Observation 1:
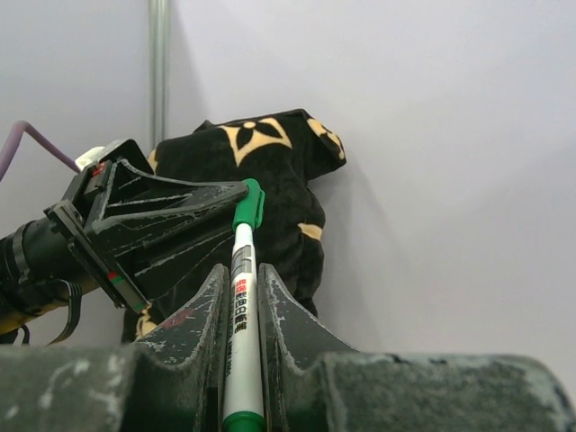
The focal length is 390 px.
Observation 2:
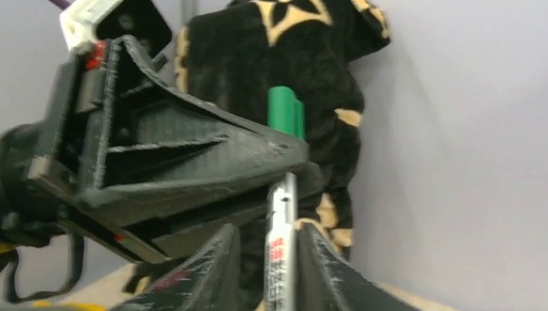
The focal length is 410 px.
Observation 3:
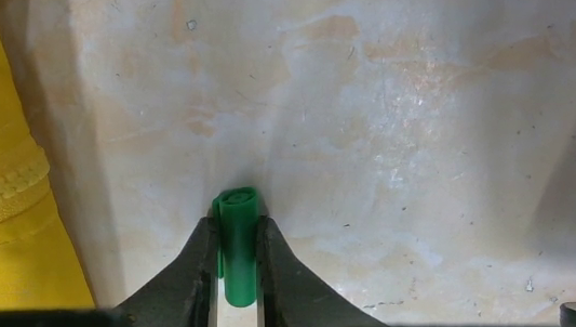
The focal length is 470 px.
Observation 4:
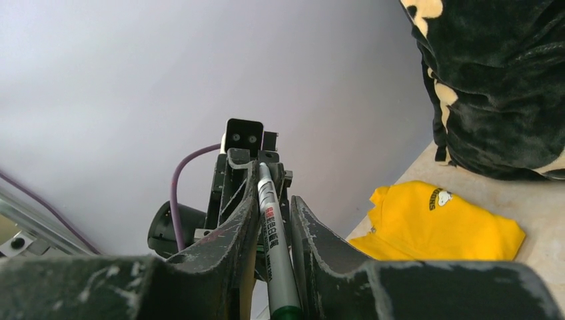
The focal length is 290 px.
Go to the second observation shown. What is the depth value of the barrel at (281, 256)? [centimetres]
13.5
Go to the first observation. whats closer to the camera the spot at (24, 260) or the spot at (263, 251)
spot at (24, 260)
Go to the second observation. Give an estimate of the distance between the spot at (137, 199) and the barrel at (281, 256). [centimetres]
6.0
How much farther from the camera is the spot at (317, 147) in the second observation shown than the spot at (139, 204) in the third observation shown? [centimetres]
50.9
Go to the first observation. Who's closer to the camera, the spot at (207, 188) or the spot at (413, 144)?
spot at (207, 188)
